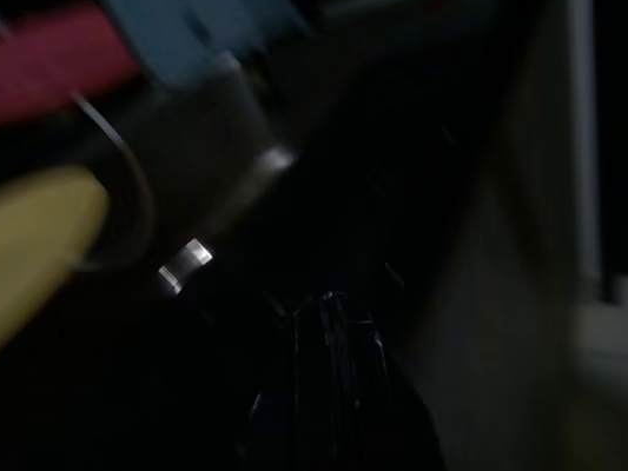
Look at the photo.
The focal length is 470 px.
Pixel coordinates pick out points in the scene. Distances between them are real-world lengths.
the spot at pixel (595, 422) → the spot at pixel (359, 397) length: 0.969 m.
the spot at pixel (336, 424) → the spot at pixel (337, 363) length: 0.012 m.
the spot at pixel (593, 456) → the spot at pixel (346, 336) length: 0.951 m.
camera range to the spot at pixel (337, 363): 0.079 m.
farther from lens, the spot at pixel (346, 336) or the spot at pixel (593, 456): The spot at pixel (593, 456).
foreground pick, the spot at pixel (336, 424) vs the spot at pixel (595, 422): The spot at pixel (336, 424).
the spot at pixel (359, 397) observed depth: 0.073 m.
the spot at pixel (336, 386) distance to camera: 0.075 m.
